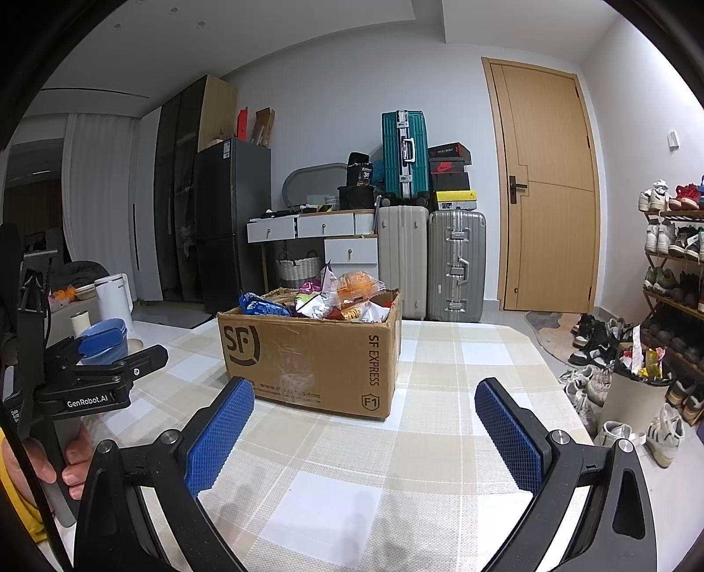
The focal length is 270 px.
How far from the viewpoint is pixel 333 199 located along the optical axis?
2.022 meters

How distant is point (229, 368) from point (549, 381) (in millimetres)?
421

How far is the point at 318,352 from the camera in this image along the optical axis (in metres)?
0.260

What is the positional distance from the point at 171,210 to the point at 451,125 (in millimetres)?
2851

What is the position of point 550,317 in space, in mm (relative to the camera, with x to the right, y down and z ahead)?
(1510, 100, 1828)

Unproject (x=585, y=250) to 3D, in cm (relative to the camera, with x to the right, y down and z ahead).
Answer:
(192.4, -47.6, 174.0)

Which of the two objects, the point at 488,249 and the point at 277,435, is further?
the point at 488,249

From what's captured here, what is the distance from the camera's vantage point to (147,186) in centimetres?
222.8

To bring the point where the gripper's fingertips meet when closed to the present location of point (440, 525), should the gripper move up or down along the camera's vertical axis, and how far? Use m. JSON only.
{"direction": "down", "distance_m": 0.117}

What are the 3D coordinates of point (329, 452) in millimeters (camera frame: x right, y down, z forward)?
(-32, 136, 221)

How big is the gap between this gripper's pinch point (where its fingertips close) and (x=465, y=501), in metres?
0.137

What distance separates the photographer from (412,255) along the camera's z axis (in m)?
1.664

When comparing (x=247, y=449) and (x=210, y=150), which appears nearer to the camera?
(x=247, y=449)

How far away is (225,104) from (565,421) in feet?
11.169

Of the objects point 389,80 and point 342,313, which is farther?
point 389,80

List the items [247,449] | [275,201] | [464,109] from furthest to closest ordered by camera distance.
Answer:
[275,201]
[464,109]
[247,449]

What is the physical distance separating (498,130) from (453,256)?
4.221 feet

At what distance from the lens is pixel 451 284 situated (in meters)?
1.624

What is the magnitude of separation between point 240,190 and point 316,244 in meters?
0.853

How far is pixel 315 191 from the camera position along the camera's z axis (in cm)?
215.9

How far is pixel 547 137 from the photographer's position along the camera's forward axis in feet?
5.195

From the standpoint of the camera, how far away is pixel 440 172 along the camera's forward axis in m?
1.591

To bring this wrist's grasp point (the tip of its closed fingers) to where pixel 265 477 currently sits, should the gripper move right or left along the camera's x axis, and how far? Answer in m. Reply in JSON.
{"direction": "left", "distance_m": 0.086}

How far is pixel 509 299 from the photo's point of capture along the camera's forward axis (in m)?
2.036

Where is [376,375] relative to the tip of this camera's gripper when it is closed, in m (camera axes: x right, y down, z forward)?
(0.010, 0.031, 0.124)

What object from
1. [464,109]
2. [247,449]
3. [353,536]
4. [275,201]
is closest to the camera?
[353,536]

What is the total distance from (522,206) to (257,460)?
230.9 cm
